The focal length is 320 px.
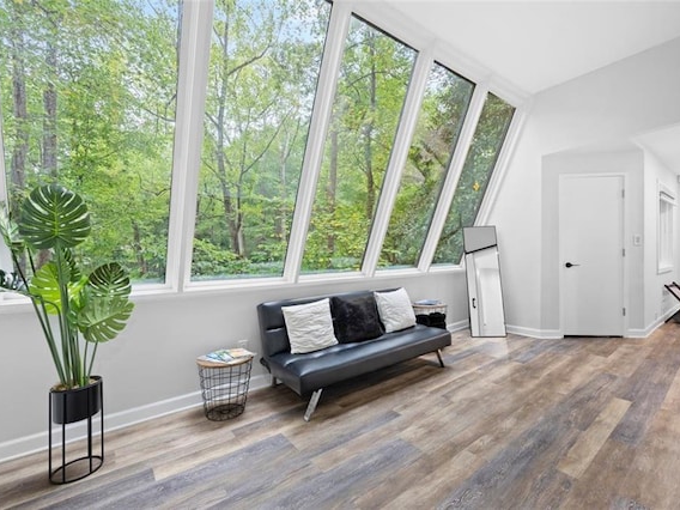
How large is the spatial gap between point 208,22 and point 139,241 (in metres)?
1.63

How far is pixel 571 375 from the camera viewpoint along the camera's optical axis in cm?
310

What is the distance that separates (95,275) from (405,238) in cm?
328

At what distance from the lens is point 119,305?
6.35 feet

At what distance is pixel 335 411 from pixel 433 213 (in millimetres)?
2845

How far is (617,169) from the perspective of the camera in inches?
167

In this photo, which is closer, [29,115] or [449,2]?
[29,115]

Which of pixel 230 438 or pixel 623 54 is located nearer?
pixel 230 438

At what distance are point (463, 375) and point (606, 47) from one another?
150 inches

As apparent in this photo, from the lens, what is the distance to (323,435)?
7.26ft

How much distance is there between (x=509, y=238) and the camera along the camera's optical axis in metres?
4.71

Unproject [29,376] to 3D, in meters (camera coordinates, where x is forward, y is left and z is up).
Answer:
(2.11, 1.96, -0.77)

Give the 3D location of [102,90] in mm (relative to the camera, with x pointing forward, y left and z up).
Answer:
(2149, 1538, 1066)

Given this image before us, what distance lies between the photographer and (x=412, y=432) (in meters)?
2.22

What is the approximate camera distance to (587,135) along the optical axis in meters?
3.91

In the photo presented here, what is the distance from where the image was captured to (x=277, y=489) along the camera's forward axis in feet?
5.67

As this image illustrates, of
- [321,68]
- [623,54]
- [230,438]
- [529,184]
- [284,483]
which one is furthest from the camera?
[529,184]

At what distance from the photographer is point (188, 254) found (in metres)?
2.67

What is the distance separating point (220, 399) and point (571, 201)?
192 inches

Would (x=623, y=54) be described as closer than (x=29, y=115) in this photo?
No

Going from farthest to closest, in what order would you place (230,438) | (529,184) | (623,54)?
(529,184) → (623,54) → (230,438)

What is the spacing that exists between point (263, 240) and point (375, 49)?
6.85 feet

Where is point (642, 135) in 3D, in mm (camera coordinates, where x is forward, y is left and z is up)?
(3650, -3489, 1371)
